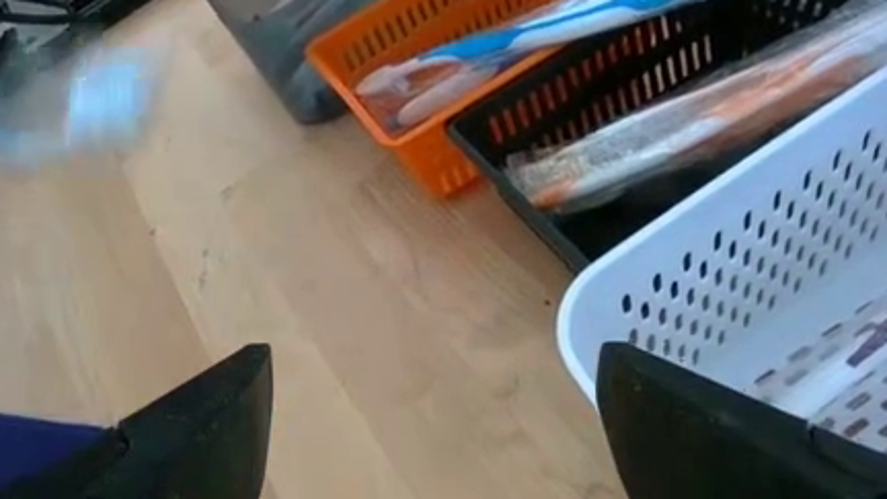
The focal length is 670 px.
### What depth would a depth sensor at the camera report for the white bin at (859, 274)?
Roughly 23.1 cm.

### how much do we shift the wrist sideways to center the fingers on the white bin at (859, 274)
16.2 cm to the right.

